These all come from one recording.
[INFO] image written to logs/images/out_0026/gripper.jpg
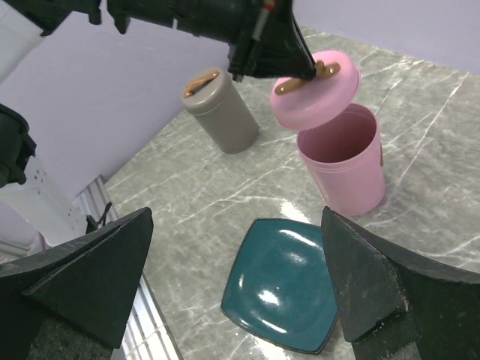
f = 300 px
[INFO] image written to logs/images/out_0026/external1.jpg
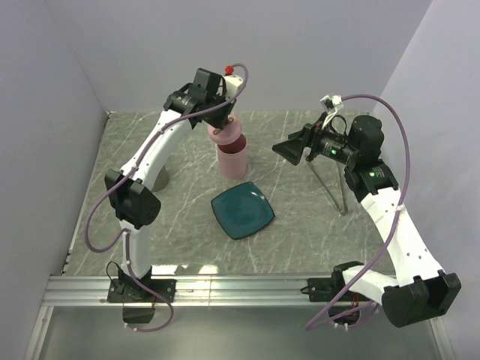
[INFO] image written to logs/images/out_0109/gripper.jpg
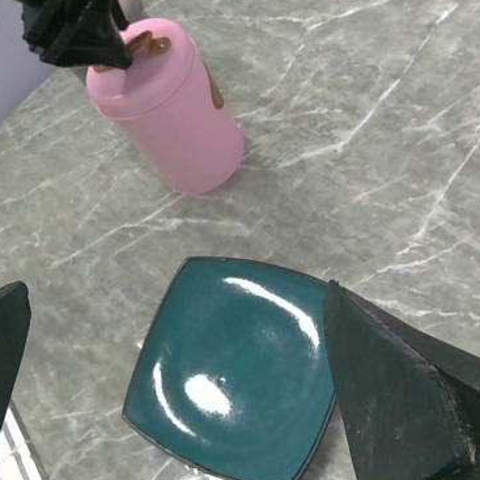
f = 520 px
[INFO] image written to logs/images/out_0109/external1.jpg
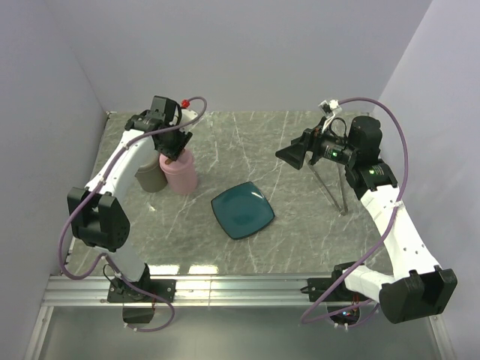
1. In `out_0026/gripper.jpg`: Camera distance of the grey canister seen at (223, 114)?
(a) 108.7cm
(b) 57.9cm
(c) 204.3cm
b
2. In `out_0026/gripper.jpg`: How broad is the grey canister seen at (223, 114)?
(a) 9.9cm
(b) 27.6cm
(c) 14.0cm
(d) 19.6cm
a
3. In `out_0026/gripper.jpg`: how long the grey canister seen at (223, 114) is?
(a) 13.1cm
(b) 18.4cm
b
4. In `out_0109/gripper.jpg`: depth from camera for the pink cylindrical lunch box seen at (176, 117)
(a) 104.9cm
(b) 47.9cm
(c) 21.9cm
b
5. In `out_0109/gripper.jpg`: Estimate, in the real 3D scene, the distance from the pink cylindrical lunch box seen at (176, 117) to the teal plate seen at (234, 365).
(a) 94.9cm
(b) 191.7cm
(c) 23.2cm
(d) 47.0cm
c
